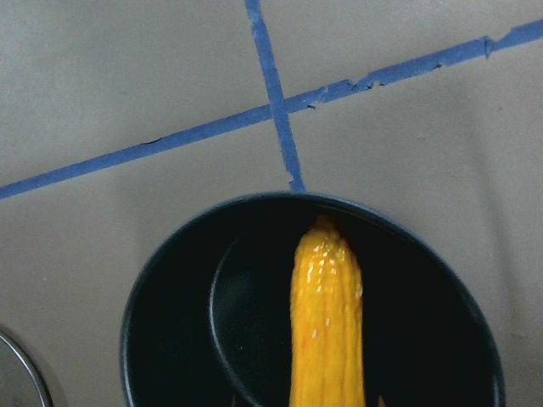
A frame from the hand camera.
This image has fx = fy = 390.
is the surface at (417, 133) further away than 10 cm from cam Yep.
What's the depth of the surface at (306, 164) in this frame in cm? 25.5
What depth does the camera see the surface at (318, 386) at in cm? 18.5
